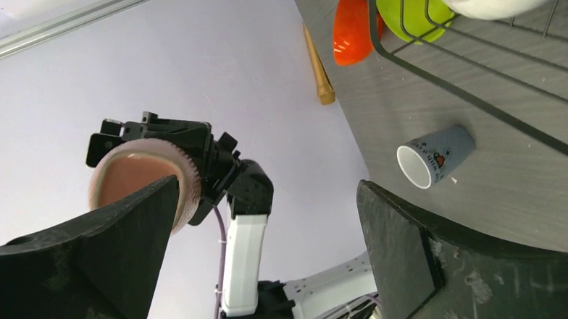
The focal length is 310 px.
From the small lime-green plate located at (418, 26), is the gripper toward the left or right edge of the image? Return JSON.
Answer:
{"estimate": "left"}
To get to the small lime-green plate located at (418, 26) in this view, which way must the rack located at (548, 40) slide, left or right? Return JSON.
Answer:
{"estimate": "left"}
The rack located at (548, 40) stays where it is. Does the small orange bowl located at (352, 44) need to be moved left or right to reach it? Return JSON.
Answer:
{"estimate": "right"}
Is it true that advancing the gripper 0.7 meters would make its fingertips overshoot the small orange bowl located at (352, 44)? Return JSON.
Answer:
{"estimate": true}
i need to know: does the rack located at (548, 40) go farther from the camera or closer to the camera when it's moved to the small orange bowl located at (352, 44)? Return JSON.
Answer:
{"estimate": "farther"}
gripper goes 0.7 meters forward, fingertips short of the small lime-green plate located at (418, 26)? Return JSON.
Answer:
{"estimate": false}
